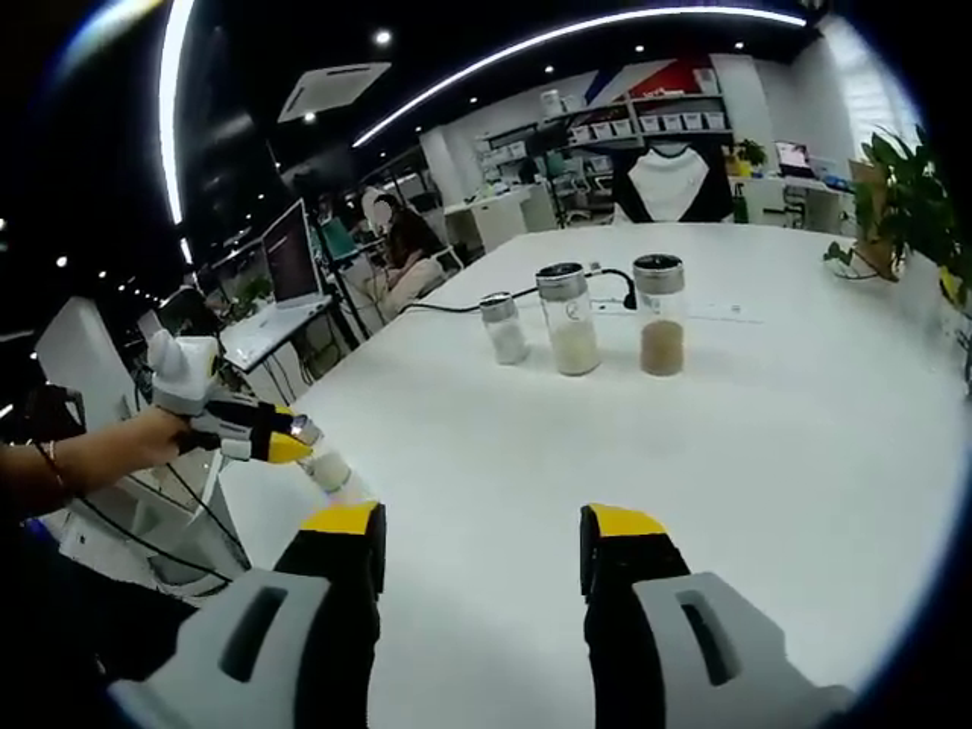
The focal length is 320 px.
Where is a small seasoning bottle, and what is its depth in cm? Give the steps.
Position in the image: (497, 307)
Edge pixels: (494, 293), (514, 363)
Size in the image = sqrt((514 - 494)**2 + (363 - 293)**2) = 73 px
Actual size ~ 9.6 cm
Depth = focal length * actual size / size in the image = 320 * 9.6 / 73 = 42.1 cm
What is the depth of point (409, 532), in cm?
25.4
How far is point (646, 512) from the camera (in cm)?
20.1
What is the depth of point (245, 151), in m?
2.436
